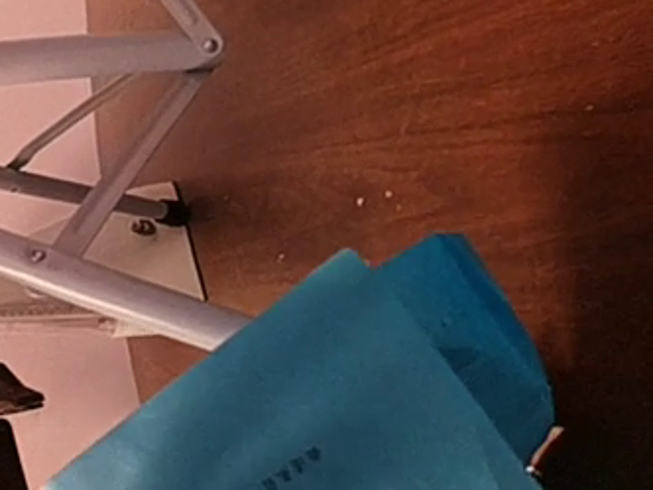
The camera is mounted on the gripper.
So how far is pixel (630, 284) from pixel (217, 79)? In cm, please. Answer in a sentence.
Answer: They're about 30.1 cm apart.
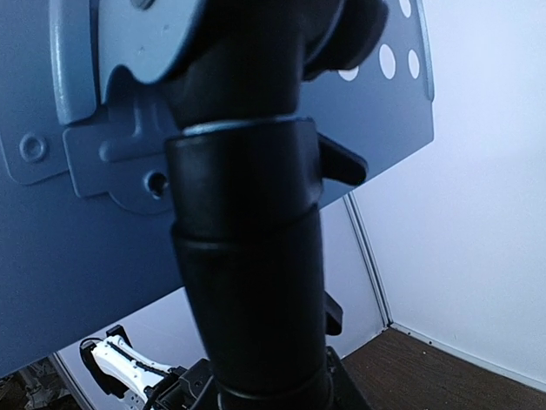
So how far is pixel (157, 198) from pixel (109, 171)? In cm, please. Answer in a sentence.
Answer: They're about 1.5 cm apart.
